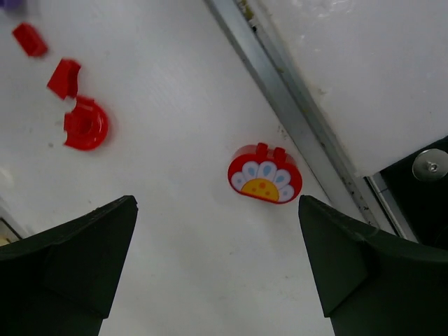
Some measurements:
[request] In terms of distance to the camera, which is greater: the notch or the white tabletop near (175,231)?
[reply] I think the white tabletop.
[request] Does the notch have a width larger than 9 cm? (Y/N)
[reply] N.
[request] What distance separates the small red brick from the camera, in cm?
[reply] About 23.9 cm from the camera.
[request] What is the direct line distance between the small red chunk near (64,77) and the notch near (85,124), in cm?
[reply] I get 4.4 cm.
